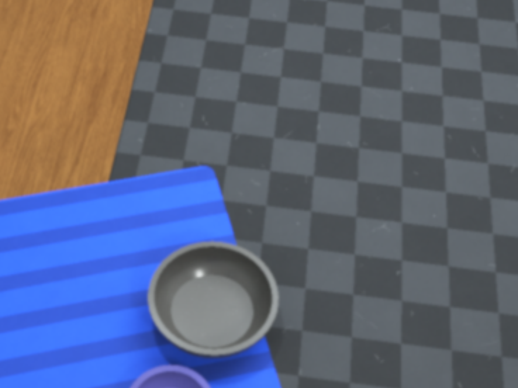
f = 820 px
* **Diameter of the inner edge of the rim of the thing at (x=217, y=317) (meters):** 0.08
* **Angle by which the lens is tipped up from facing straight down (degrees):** 37
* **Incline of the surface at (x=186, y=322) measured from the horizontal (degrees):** 0
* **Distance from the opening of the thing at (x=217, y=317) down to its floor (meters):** 0.02
